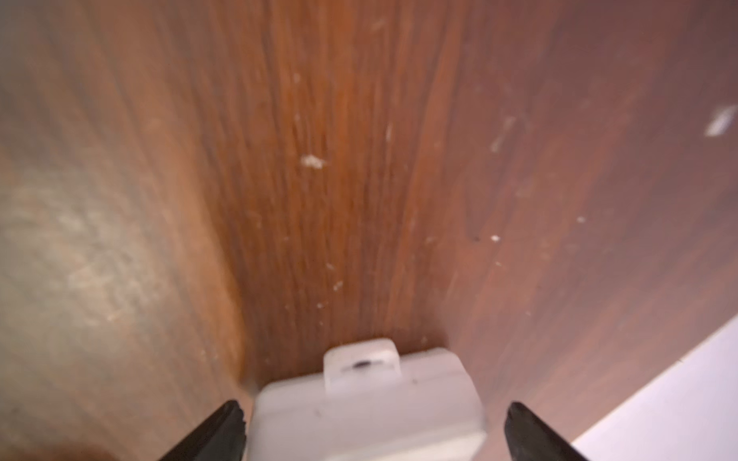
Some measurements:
(1) I'd like the distance from the camera to the spot at pixel <129, 404>. Answer in a sentence.
Solution: From where the picture was taken, the spot at pixel <129, 404> is about 8.9 cm away.
(2) I'd like the distance from the camera to the spot at pixel <579, 387>. Answer in a sentence.
Solution: From where the picture was taken, the spot at pixel <579, 387> is about 19.8 cm away.
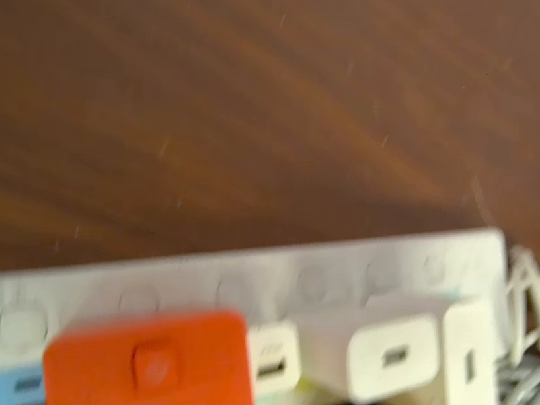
(3) I'd like the distance from the camera to the spot at pixel <503, 209>. Answer in a sentence.
Solution: From where the picture was taken, the spot at pixel <503, 209> is about 32.4 cm away.
(4) I'd like the distance from the camera to the spot at pixel <135, 222>. Answer in a sentence.
Solution: From where the picture was taken, the spot at pixel <135, 222> is about 22.3 cm away.
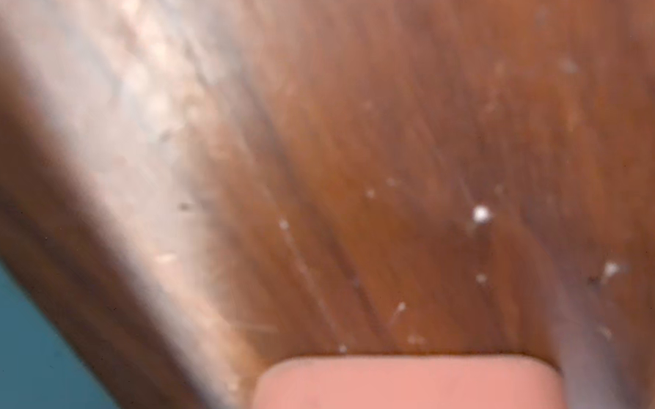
(5) I'd like the distance from the camera to the spot at pixel <482, 275>. Answer in a sentence.
Solution: From where the picture was taken, the spot at pixel <482, 275> is about 6.6 cm away.
(6) I'd like the distance from the camera to the spot at pixel <554, 286>. Answer in a sentence.
Solution: From where the picture was taken, the spot at pixel <554, 286> is about 6.5 cm away.
